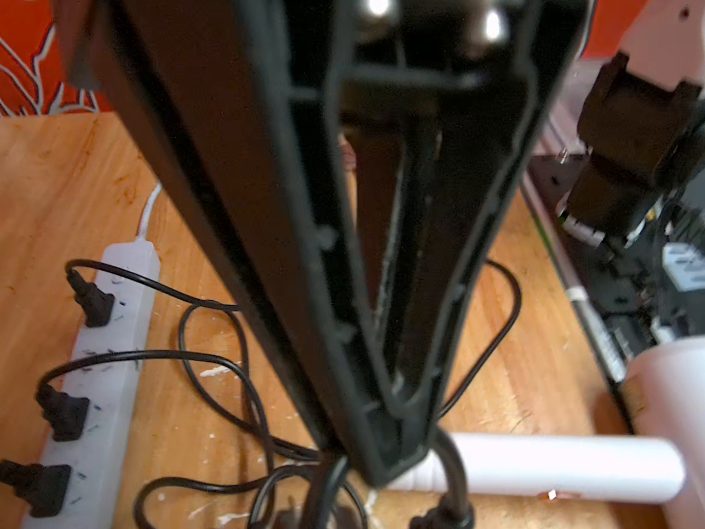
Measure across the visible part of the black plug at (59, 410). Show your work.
Physical size ~ 3.0 cm
Edges: (52, 436), (64, 393)
Size in pixels = sqrt((64 - 52)**2 + (436 - 393)**2) = 45 px
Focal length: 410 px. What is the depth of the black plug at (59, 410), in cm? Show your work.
Depth = focal length * physical size / size in pixels = 410 * 3.0 / 45 = 27.3 cm
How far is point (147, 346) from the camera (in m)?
0.34
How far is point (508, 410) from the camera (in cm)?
29.2
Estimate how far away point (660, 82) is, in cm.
26.5
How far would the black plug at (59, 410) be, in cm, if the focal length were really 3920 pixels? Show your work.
Depth = focal length * physical size / size in pixels = 3920 * 3.0 / 45 = 261.3 cm
